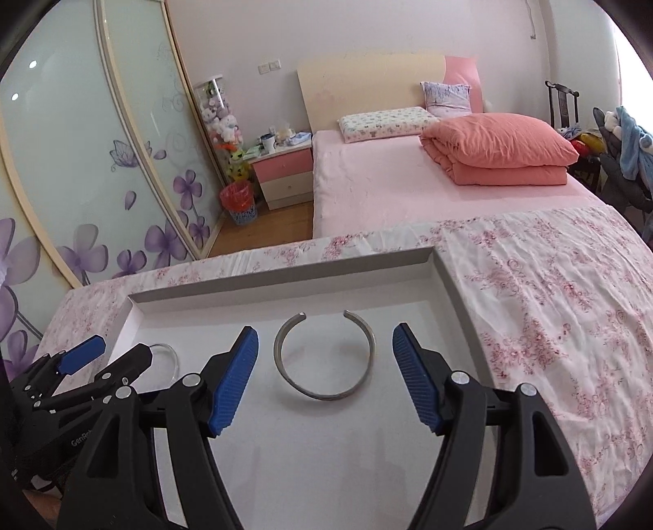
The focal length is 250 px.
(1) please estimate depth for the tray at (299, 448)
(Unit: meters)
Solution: Its depth is about 0.125 m.
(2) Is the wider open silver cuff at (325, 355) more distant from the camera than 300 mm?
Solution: nope
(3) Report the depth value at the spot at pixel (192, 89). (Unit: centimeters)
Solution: It's about 146.4 cm away.
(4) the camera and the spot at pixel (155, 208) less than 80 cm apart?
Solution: nope
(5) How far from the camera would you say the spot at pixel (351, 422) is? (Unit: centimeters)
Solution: Depth: 13.3 cm.
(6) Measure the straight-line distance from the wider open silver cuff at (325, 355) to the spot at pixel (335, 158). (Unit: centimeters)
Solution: It's about 130.0 cm.
